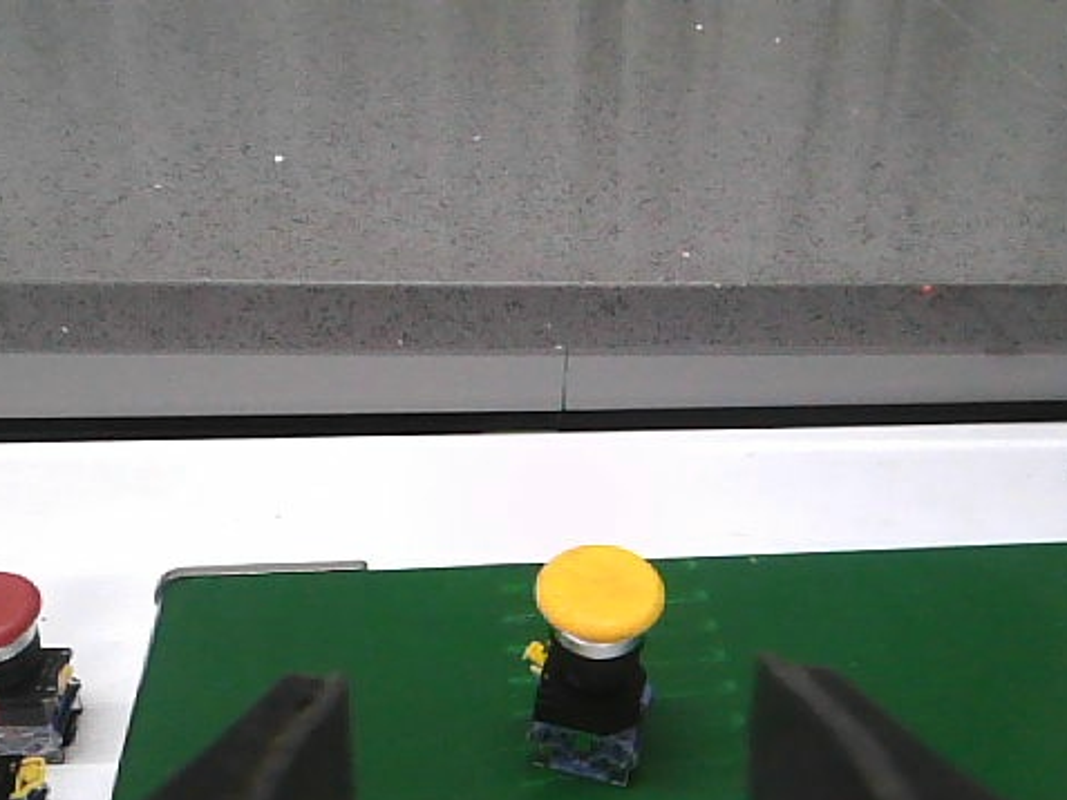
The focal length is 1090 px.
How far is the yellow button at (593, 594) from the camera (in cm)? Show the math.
Physical size ≈ 3.8 cm
Edges: (535, 594), (663, 594)
Size in the image = 663 - 535 = 128 px
Distance = focal length · physical size / size in the image = 1090 · 3.8 / 128 = 32.4 cm
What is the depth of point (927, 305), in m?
0.583
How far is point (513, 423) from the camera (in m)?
0.621
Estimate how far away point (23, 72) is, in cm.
74.3
